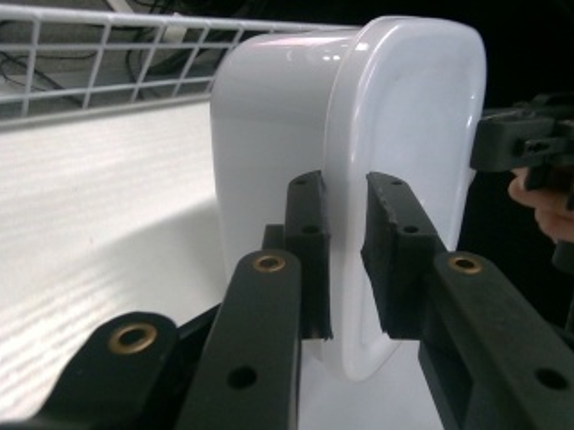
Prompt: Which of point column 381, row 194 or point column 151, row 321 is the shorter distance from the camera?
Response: point column 151, row 321

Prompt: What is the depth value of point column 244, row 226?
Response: approx. 18.7 cm

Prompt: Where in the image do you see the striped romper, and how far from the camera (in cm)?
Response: I don't see the striped romper anywhere in the frame.

